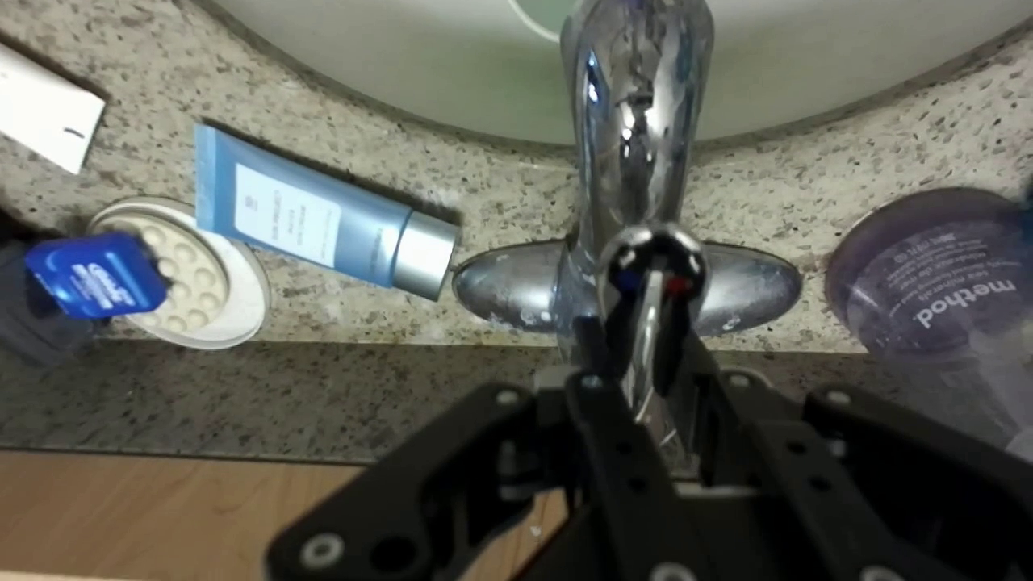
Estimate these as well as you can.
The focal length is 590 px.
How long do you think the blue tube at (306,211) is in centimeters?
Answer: 11.9 cm
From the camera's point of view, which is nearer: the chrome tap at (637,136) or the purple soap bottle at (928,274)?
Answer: the chrome tap
